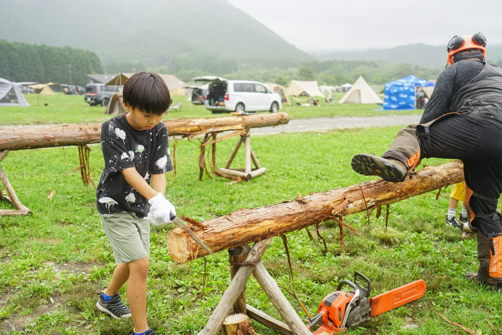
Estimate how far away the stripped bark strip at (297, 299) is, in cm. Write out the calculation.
Edge pixels: (280, 285), (311, 318)
Physical size ≈ 34.4 cm
Size in pixels = sqrt((311 - 280)^2 + (318 - 285)^2) = 45 px
Focal length ≈ 370 px
Distance from the camera = focal length * physical size / size in pixels = 370 * 34.4 / 45 = 282.8 cm
